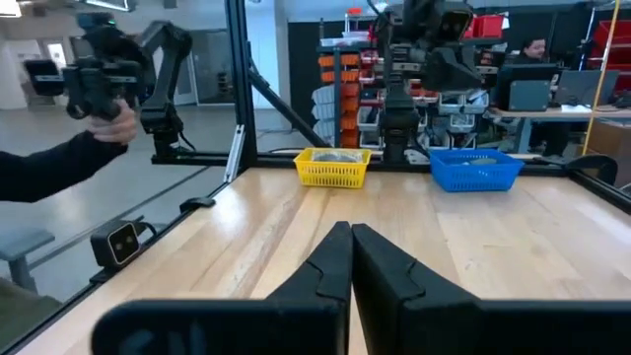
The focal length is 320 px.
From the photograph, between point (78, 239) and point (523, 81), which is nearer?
point (523, 81)

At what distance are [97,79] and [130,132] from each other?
0.298 feet

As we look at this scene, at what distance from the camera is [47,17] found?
3448mm

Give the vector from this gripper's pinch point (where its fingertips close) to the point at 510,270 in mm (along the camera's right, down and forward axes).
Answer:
(228, 91, 285)

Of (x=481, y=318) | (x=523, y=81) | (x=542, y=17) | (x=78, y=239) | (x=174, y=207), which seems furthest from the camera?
(x=542, y=17)

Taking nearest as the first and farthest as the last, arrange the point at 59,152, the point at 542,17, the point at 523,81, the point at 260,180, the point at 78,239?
the point at 59,152, the point at 260,180, the point at 523,81, the point at 78,239, the point at 542,17

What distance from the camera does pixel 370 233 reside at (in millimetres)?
96

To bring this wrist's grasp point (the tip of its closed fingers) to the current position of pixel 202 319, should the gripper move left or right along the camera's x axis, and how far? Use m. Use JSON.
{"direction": "left", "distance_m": 0.023}

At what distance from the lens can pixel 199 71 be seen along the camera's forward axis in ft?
13.455

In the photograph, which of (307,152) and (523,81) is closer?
(307,152)

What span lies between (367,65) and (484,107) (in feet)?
2.900

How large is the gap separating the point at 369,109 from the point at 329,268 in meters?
2.397

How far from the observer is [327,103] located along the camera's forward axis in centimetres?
254.1

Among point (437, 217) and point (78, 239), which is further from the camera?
point (78, 239)

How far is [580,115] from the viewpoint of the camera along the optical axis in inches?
69.76

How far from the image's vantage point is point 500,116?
1884 mm

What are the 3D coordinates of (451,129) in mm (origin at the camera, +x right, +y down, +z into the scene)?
(832, -317, 1991)

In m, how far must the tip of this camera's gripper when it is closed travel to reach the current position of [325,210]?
0.462

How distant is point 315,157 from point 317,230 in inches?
9.64

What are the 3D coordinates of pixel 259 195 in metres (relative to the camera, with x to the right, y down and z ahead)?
(-0.111, 0.029, 0.641)

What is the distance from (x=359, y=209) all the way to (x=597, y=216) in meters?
0.386

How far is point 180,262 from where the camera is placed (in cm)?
42.7

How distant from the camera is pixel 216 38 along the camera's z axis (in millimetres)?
3930

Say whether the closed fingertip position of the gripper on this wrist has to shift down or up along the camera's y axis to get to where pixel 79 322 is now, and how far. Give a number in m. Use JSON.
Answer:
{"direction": "down", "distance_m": 0.127}

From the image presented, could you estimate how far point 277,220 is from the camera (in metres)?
0.540

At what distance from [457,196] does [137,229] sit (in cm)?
54.4

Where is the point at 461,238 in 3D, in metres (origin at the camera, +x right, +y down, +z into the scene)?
(0.213, 0.083, 0.471)
